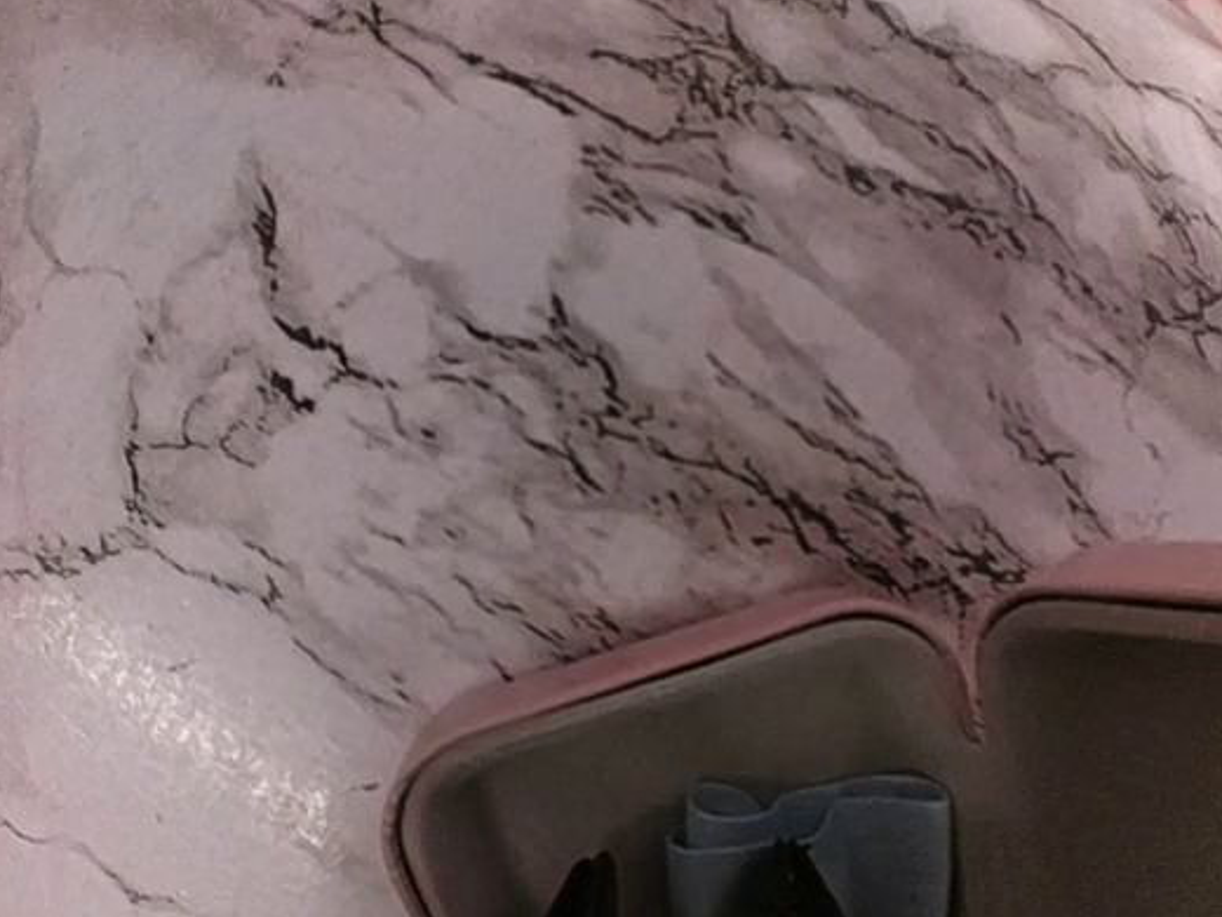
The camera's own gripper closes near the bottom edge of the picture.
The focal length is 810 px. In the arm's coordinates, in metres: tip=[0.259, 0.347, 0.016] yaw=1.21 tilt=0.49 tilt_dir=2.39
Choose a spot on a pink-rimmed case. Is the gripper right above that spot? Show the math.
Pink-rimmed case: pixel (1197, 770)
Spot straight below the gripper: (692, 895)
Error right in the image ≈ 0.042 m
Error up in the image ≈ 0.023 m
Image right, in the arm's axes = (cos(yaw), sin(yaw)) = (cos(1.21), sin(1.21)) = (0.353, 0.936)
Image up, in the arm's axes = (-sin(yaw), cos(yaw)) = (-0.936, 0.353)
Move = error right × image right + error up × image up = 0.042 × (0.353, 0.936) + 0.023 × (-0.936, 0.353) = (-0.007, 0.047) m
New position = tip + move = (0.259, 0.347) + (-0.007, 0.047) = (0.252, 0.394) m
Length of the move = √((-0.007)² + 0.047²) = 0.048 m
Lined up (within 0.02 m)? 0.048 ≥ 0.02, so no
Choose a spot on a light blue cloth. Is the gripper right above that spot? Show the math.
Light blue cloth: pixel (877, 835)
Spot straight below the gripper: (692, 895)
Error right in the image ≈ 0.022 m
Error up in the image ≈ 0.008 m
Image right, in the arm's axes = (cos(yaw), sin(yaw)) = (cos(1.21), sin(1.21)) = (0.353, 0.936)
Image up, in the arm's axes = (-sin(yaw), cos(yaw)) = (-0.936, 0.353)
Move = error right × image right + error up × image up = 0.022 × (0.353, 0.936) + 0.008 × (-0.936, 0.353) = (0.000, 0.023) m
New position = tip + move = (0.259, 0.347) + (0.000, 0.023) = (0.259, 0.370) m
Length of the move = √(0.000² + 0.023²) = 0.023 m
Lined up (within 0.02 m)? 0.023 ≥ 0.02, so no
